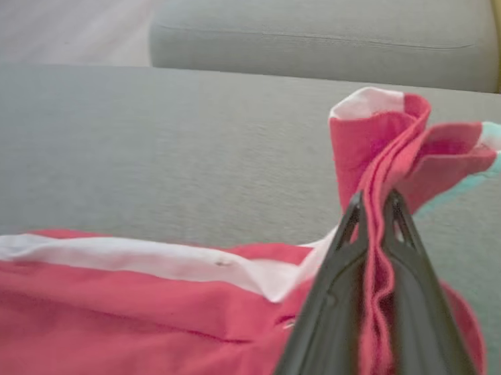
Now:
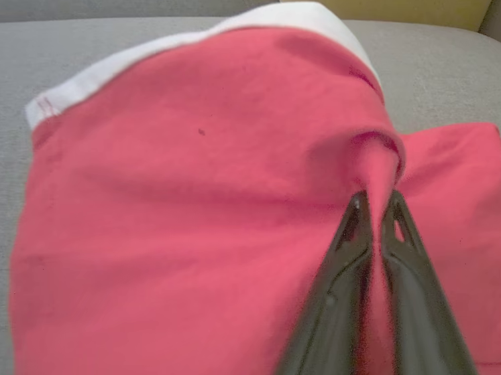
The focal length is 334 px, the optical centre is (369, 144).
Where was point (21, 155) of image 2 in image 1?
hidden
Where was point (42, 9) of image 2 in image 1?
[313, 63]
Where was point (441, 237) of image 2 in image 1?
out of view
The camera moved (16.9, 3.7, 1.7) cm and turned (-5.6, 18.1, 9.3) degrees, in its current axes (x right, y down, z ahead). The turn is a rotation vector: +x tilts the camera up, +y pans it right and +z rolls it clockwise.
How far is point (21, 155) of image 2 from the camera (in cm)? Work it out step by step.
Same point in image 1: hidden, so can't triangulate
Estimated depth ~ 21.1 cm
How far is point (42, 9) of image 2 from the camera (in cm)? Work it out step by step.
Same point in image 1: (313, 63)
Lens distortion: too large to triangulate
Estimated depth ~ 41.2 cm
